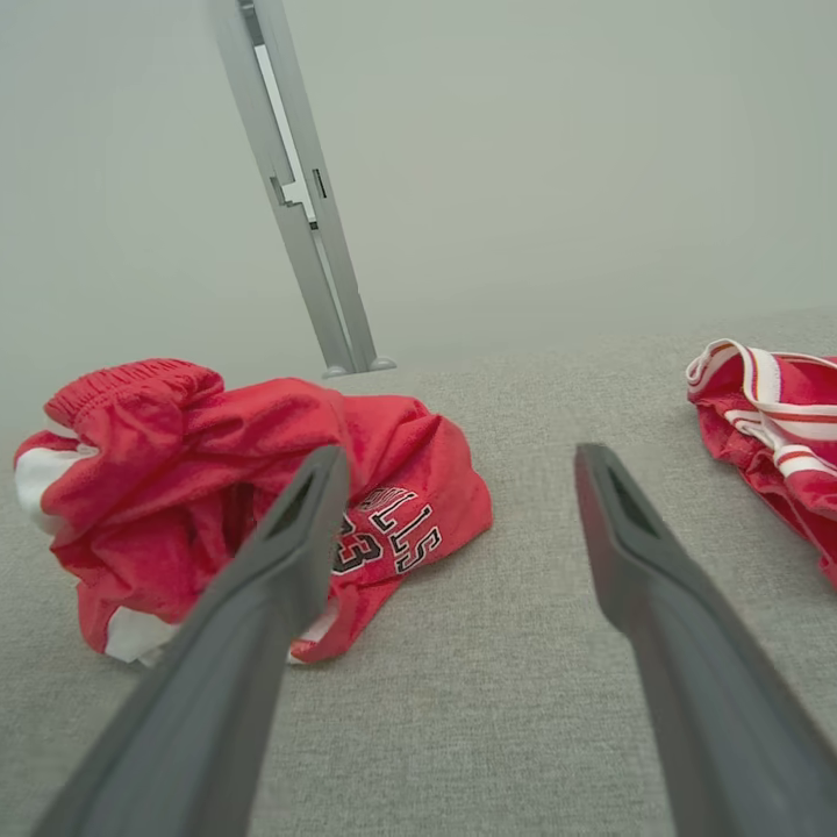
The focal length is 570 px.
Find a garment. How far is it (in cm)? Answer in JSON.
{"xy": [152, 478], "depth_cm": 21.1}
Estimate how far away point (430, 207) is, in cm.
71.8
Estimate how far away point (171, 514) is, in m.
0.225
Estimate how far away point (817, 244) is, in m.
0.728
